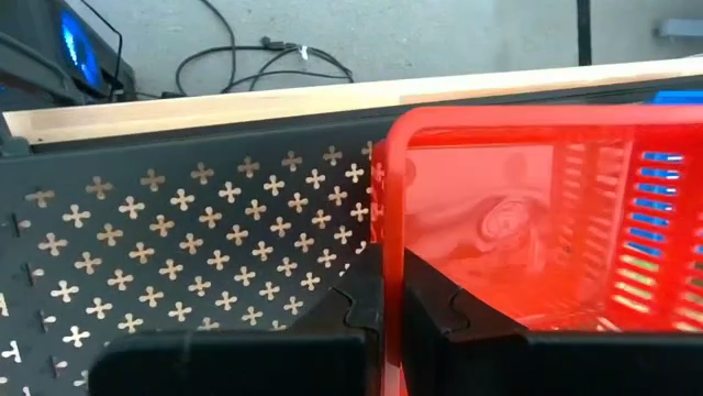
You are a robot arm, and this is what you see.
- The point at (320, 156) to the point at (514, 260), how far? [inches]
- 4.1 inches
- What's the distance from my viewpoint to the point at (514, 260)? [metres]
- 0.168 metres
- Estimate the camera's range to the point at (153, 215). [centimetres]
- 12.0 centimetres
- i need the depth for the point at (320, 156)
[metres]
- 0.136 metres
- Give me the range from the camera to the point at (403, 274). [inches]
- 3.3 inches
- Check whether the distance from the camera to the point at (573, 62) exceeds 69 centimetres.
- Yes
